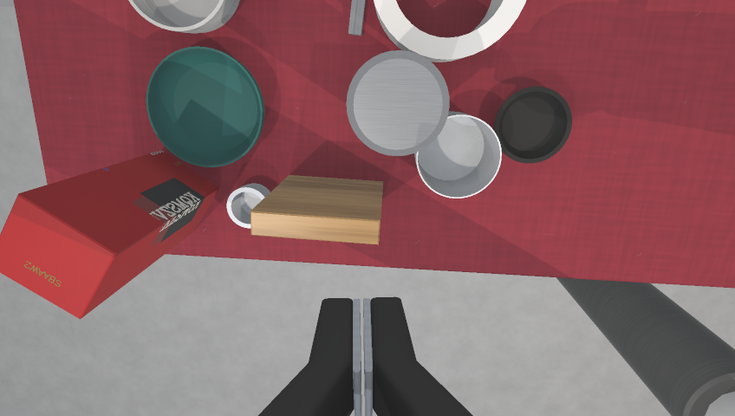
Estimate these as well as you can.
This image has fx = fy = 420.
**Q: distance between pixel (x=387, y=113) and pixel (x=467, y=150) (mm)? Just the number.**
152

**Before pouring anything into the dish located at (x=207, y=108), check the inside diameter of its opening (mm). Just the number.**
87

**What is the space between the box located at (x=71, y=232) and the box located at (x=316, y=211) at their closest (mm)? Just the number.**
61

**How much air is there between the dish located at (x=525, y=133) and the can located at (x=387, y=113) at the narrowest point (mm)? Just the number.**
53

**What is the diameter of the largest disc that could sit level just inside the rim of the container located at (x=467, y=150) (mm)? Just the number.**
58

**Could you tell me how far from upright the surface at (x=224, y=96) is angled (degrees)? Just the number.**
90

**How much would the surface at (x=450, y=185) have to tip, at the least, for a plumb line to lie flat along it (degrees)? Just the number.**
2

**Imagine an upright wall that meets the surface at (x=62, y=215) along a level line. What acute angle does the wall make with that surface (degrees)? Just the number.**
1

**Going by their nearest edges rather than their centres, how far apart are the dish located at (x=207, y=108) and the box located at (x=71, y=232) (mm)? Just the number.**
15

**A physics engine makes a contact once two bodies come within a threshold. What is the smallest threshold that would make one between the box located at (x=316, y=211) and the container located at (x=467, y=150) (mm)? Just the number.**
32

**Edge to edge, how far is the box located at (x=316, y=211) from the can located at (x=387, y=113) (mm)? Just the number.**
45

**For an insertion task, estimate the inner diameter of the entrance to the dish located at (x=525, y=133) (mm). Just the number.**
52

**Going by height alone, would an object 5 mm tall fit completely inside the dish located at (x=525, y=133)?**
yes

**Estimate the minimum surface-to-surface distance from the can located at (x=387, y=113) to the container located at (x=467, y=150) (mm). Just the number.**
4

